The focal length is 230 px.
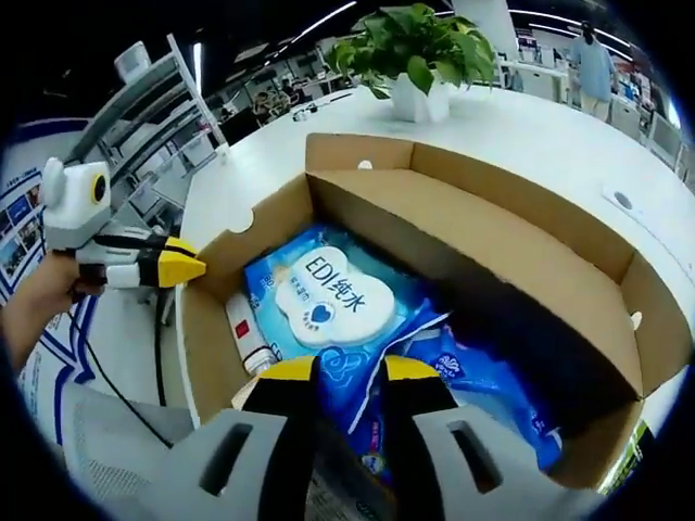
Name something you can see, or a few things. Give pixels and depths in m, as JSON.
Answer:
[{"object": "box", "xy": [510, 261], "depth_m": 0.094}]

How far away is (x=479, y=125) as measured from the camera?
1.205 feet

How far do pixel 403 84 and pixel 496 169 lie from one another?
332mm

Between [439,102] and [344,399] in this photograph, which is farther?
[439,102]

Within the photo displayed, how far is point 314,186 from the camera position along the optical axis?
0.201 m

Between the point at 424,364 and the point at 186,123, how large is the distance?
10.091ft

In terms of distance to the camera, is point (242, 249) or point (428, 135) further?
point (428, 135)

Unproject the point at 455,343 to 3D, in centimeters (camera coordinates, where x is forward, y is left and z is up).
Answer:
(10.4, -5.6, -4.6)

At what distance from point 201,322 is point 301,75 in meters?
6.756

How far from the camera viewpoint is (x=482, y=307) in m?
0.099

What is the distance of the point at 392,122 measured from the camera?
19.32 inches

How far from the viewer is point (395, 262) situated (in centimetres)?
15.5

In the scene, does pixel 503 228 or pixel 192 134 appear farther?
pixel 192 134

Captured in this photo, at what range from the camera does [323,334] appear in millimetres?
141

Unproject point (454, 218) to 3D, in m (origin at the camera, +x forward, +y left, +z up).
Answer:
(0.135, -0.068, 0.024)

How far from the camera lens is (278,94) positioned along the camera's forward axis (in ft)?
14.874

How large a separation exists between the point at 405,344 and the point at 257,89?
6712 millimetres

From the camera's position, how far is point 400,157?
0.264 meters
